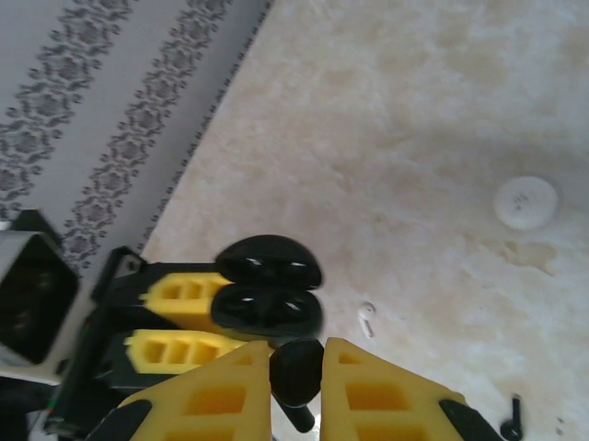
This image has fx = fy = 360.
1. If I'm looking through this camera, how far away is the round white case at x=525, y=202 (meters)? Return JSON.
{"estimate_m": 0.314}
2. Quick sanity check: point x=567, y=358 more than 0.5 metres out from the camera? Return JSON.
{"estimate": false}
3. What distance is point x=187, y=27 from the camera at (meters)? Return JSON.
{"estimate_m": 0.617}
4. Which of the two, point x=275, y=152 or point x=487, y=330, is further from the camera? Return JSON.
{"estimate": "point x=275, y=152"}
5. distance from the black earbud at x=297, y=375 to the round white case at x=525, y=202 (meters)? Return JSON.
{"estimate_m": 0.309}
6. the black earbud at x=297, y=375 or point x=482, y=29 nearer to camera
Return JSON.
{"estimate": "black earbud at x=297, y=375"}
